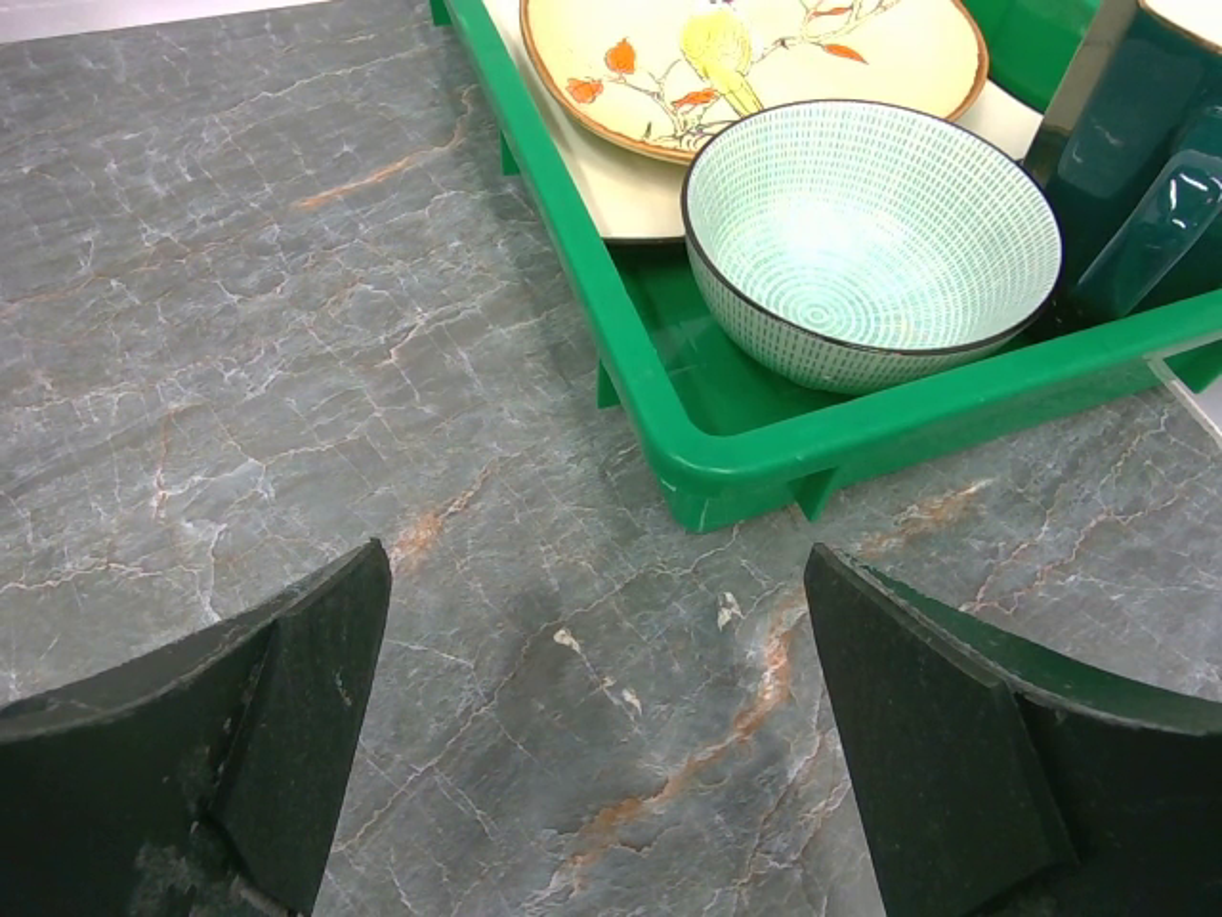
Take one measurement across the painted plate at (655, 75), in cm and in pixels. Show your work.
Real span ≈ 17.9 cm
Edge pixels: (543, 81), (984, 81)
Span in pixels = 984 − 543 = 441 px
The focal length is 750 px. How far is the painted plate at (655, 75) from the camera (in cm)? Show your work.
Distance from the camera = focal length × real span ÷ span in pixels = 750 × 17.9 ÷ 441 = 30.4 cm
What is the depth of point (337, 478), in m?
0.240
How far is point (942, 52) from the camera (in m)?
0.316
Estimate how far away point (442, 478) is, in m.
0.241
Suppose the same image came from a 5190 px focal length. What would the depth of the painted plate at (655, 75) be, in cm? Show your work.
Distance from the camera = focal length × real span ÷ span in pixels = 5190 × 17.9 ÷ 441 = 210.7 cm
